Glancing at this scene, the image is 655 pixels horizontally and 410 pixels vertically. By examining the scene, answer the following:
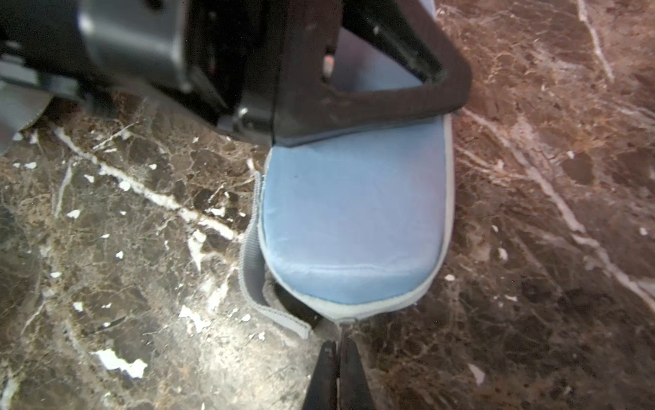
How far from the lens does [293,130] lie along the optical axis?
2.82 inches

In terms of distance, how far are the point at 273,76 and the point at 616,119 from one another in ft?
0.61

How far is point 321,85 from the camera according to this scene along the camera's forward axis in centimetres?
7.3

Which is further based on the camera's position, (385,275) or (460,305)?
(460,305)

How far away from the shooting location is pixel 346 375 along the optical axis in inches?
2.83

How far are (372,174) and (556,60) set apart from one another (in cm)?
14.6

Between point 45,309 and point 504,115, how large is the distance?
288mm

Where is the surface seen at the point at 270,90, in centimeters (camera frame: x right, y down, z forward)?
(-1.5, -2.9, 6.8)

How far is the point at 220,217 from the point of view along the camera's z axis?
14.9 centimetres

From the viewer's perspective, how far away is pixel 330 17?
7.2 cm

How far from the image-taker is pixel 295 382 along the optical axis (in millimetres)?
120

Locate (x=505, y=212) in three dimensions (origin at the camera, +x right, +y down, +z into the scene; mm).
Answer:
(94, 4, 129)

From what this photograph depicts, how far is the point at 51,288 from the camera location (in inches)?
5.94

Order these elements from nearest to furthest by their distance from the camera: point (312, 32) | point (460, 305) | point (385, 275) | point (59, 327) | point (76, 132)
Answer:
point (312, 32) → point (385, 275) → point (460, 305) → point (59, 327) → point (76, 132)

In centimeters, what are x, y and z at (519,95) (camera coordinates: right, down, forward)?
(11.3, -6.0, 14.5)

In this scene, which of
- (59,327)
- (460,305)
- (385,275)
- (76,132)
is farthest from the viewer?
(76,132)

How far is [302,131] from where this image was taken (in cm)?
7.3

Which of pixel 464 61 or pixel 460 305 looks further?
pixel 460 305

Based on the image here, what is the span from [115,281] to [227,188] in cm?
8.1

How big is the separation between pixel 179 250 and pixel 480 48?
0.712 ft

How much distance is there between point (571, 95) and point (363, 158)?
138mm

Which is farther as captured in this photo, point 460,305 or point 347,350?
point 460,305

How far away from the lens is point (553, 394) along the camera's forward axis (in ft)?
0.35
